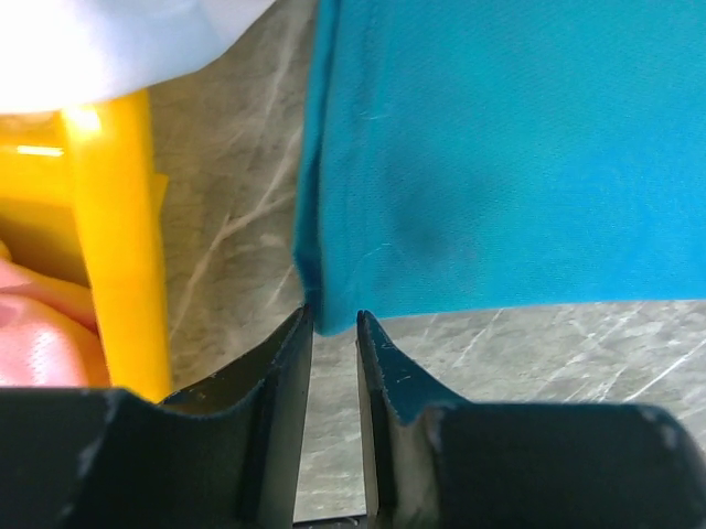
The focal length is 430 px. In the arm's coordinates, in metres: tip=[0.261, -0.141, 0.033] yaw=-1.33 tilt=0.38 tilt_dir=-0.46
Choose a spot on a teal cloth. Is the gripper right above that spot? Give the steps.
Teal cloth: pixel (503, 154)
Spot straight below the gripper: (323, 284)
Offset right in the picture ≈ 0.066 m
Offset up in the picture ≈ 0.047 m
Picture right, in the arm's axes = (cos(yaw), sin(yaw)) = (cos(-1.33), sin(-1.33)) = (0.238, -0.971)
Picture up, in the arm's axes = (-sin(yaw), cos(yaw)) = (0.971, 0.238)
Move = offset right × picture right + offset up × picture up = 0.066 × (0.238, -0.971) + 0.047 × (0.971, 0.238) = (0.061, -0.053) m
Target = tip + move = (0.261, -0.141) + (0.061, -0.053) = (0.322, -0.194) m
Distance to move = √(0.061² + (-0.053)²) = 0.081 m
Lined up (within 0.02 m)? 0.081 ≥ 0.02, so no
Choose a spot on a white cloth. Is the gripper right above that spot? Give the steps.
White cloth: pixel (70, 52)
Spot straight below the gripper: (323, 284)
Offset right in the picture ≈ -0.044 m
Offset up in the picture ≈ 0.090 m
Picture right, in the arm's axes = (cos(yaw), sin(yaw)) = (cos(-1.33), sin(-1.33)) = (0.238, -0.971)
Picture up, in the arm's axes = (-sin(yaw), cos(yaw)) = (0.971, 0.238)
Move = offset right × picture right + offset up × picture up = -0.044 × (0.238, -0.971) + 0.090 × (0.971, 0.238) = (0.077, 0.064) m
Target = tip + move = (0.261, -0.141) + (0.077, 0.064) = (0.338, -0.077) m
Distance to move = √(0.077² + 0.064²) = 0.100 m
Lined up (within 0.02 m)? 0.100 ≥ 0.02, so no
